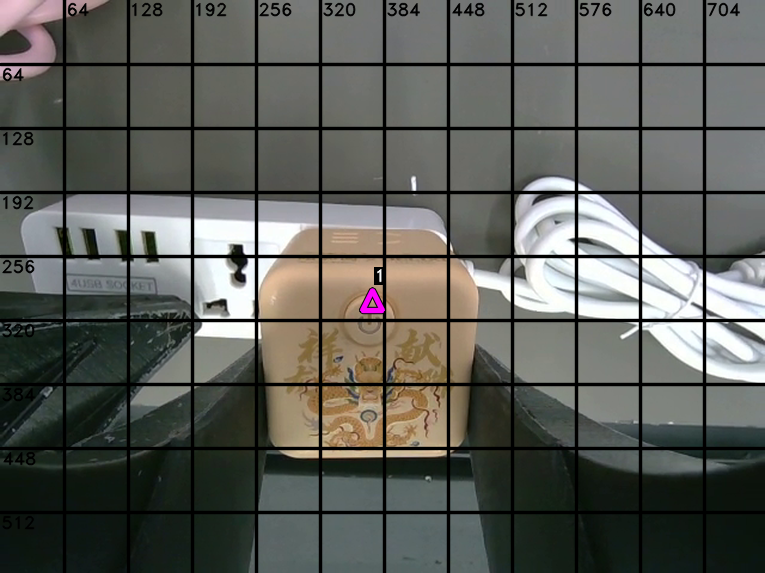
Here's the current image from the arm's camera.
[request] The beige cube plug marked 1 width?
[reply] 55 mm.
